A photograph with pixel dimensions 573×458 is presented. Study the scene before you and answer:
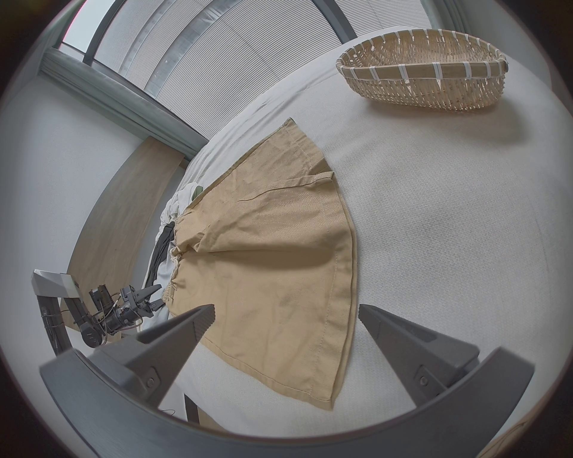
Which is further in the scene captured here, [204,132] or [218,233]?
[204,132]

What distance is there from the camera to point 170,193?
104.9cm

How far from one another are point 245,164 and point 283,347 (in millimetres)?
370

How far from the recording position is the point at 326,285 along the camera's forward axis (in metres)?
0.136

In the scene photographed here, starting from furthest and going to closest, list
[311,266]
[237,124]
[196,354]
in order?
[237,124] → [196,354] → [311,266]

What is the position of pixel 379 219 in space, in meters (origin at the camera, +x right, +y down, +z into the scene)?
(0.083, -0.009, 0.125)

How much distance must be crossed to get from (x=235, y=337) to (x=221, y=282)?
94 mm

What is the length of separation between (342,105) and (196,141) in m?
1.336

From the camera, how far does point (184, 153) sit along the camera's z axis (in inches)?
45.35

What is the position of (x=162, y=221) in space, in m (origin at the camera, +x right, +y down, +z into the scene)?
(-0.541, -0.036, 0.564)

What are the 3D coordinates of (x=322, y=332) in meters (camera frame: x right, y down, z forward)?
(0.032, 0.091, 0.118)

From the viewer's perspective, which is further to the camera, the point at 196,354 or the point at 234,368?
the point at 196,354

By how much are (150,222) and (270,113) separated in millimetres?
1032

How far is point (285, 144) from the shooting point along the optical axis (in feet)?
0.896

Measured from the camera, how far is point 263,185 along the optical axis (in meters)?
0.263

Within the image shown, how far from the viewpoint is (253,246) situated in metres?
0.181

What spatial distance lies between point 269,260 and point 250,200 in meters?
0.083

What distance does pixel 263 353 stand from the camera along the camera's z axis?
14.2cm

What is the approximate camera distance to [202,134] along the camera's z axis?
1113 millimetres

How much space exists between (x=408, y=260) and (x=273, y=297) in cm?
13.8

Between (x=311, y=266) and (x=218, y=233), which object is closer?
(x=311, y=266)

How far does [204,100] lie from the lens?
0.891 meters

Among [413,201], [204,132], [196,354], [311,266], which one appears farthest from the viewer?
[204,132]
